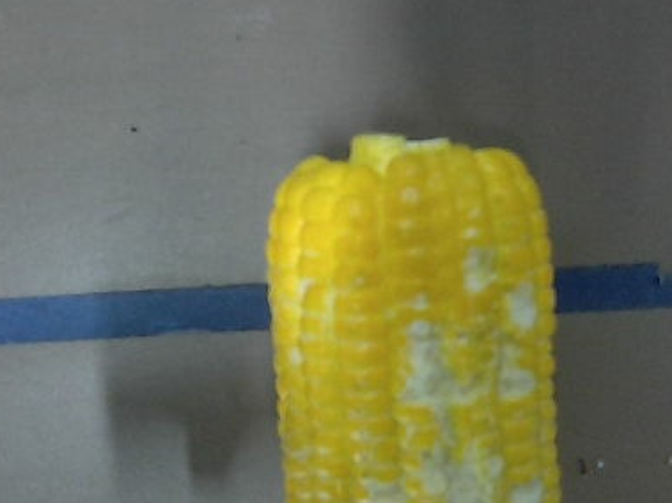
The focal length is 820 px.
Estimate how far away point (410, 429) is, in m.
0.13
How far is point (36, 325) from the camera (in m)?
0.18
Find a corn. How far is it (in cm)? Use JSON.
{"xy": [410, 250], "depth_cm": 13.1}
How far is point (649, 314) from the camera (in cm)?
17.8
